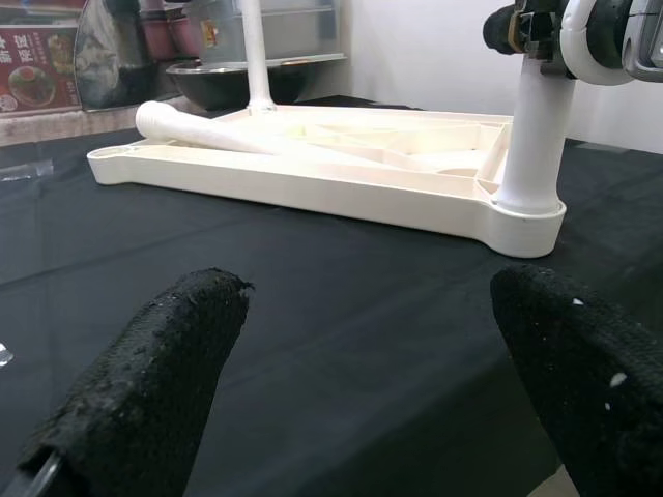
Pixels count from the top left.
### Has pixel (602, 456) got more than 3 cm of space between it and the camera? Answer yes or no.
Yes

### Determine the distance from pixel (203, 380) to pixel (177, 77). (in centimetres)
96.5 cm

### Can you tell how far pixel (177, 77) is from the camera in centimetres?
89.8 cm

### Looking from the camera, how much further away is pixel (132, 169) than pixel (49, 227) in centimetres?
9.2 cm

### Is the gap between the camera and pixel (203, 380) smaller than 4 cm? Answer yes or no.
No

